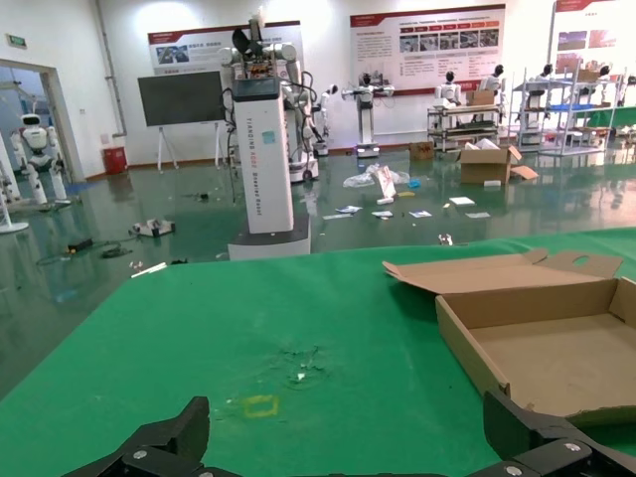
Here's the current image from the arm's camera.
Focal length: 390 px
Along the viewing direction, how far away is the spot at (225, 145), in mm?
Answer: 6432 millimetres
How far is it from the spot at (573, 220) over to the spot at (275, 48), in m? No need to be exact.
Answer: 2.75 metres
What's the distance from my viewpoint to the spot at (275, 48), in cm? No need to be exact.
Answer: 312 centimetres
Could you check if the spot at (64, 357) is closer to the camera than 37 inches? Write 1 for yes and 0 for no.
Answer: 1
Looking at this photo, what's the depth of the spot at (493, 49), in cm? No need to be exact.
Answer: 609 centimetres
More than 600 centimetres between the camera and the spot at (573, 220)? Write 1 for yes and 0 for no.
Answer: 0
